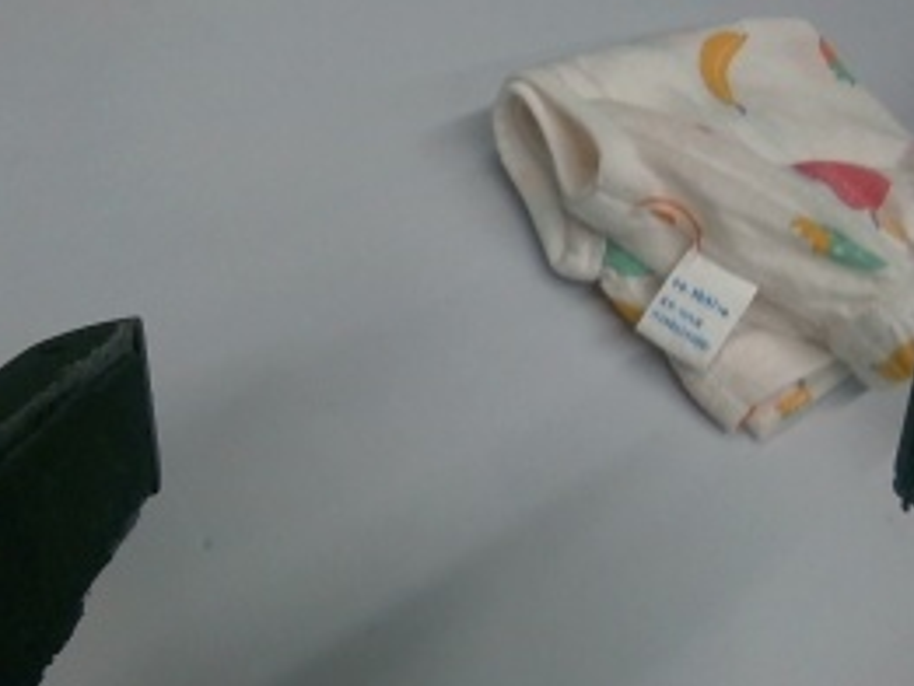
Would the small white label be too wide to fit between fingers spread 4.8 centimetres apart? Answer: No.
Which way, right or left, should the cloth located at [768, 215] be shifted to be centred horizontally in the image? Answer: left
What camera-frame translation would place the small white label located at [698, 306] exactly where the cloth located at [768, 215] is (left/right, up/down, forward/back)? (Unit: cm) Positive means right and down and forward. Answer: [1.8, -2.4, -0.1]
